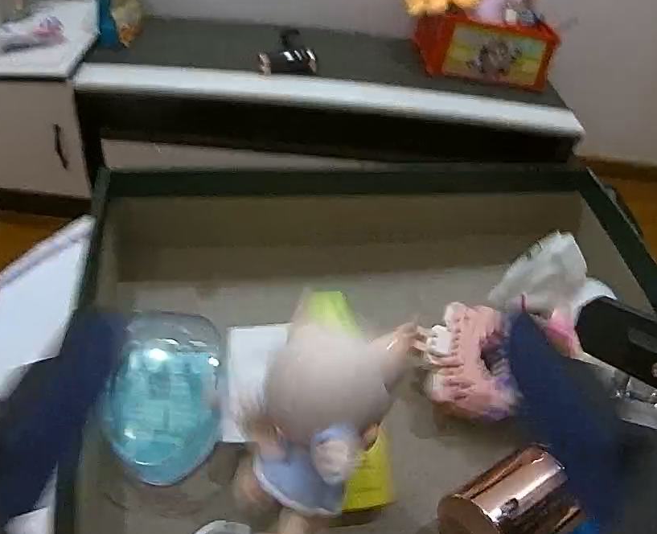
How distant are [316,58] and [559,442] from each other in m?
1.100

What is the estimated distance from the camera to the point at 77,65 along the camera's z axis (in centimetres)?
90.7

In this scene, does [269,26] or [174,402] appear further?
[269,26]

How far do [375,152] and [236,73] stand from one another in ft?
1.143

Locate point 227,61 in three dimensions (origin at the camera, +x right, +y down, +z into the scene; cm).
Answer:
(-22.2, -44.5, 100.1)

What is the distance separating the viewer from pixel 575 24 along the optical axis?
1202 mm

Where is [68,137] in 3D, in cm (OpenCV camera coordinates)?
(-58.3, -27.0, 97.4)

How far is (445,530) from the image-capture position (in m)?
0.178

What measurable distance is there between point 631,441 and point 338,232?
0.673 feet

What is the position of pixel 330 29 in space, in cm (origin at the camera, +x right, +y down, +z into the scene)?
(1.0, -61.3, 118.3)

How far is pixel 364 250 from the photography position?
272mm

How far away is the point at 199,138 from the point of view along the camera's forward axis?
101.4 centimetres

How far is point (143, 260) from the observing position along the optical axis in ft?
0.799

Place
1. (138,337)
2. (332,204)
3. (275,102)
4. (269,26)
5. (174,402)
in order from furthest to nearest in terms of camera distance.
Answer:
1. (269,26)
2. (275,102)
3. (332,204)
4. (138,337)
5. (174,402)

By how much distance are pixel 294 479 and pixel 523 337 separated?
8.3cm

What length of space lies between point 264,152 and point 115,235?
2.778ft

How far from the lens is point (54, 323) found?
0.222 metres

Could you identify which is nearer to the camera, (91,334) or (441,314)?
(91,334)

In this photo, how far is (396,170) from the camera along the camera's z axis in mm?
249

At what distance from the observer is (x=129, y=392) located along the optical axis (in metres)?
0.200

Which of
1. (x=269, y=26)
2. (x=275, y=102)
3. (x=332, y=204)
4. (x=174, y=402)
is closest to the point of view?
(x=174, y=402)

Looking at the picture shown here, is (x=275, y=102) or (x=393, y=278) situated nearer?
(x=393, y=278)

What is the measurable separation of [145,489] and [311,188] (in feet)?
0.527
